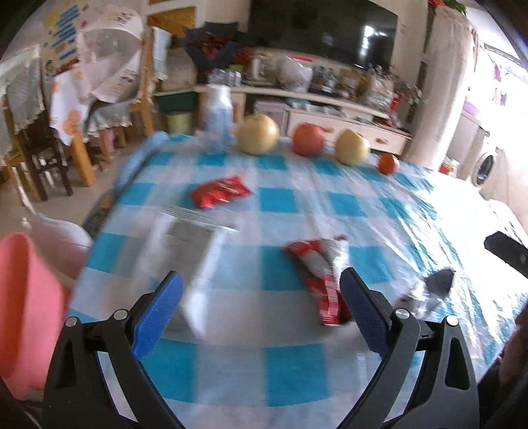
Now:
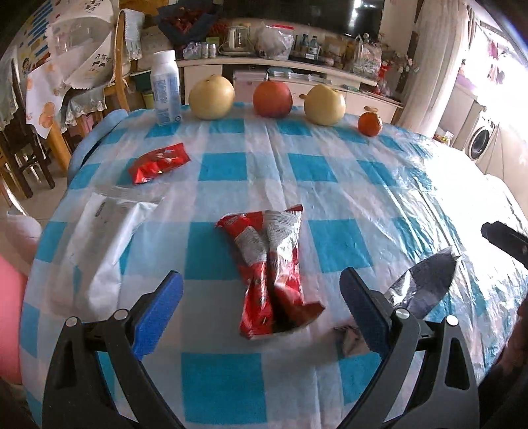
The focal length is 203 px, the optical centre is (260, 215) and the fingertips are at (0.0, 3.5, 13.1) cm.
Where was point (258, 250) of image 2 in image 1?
[323, 267]
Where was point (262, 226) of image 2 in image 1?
[321, 249]
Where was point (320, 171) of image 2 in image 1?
[352, 207]
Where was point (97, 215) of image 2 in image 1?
[169, 233]
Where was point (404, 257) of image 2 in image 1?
[416, 275]
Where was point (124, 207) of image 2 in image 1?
[207, 230]
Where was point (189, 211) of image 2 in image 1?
[257, 236]
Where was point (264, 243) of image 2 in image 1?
[325, 261]
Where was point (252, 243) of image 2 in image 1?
[317, 262]
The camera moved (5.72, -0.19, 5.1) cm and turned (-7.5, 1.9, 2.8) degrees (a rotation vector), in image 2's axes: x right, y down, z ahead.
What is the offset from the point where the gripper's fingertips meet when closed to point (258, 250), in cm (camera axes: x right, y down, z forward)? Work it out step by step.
Same point in image 1: (323, 267)
Lens distortion: too large to triangulate
Estimated depth ≈ 13.7 cm
Right of the camera = (x - centre x) * depth / focal length = (258 - 260) * 13.7 / 203 = -0.1 cm
Down from the camera = (y - centre y) * depth / focal length = (250 - 215) * 13.7 / 203 = 2.4 cm
From the fingertips = (right, down, depth) - fingertips = (-0.1, 2.4, 13.7) - (0.0, 3.5, 13.1) = (-0.1, -1.1, 0.6) cm
Is that point where the fingertips would close? maybe
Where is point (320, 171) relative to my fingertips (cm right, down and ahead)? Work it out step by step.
Same point in image 1: (352, 207)
Lens distortion: too large to triangulate
Estimated depth ≈ 24.4 cm
Right of the camera ≈ 7.5 cm
Down from the camera ≈ -5.6 cm
From the fingertips = (right, down, depth) - fingertips = (7.5, -5.6, 24.4) - (0.0, 3.5, 13.1) = (7.5, -9.1, 11.3) cm
Is that point where the fingertips would close? no
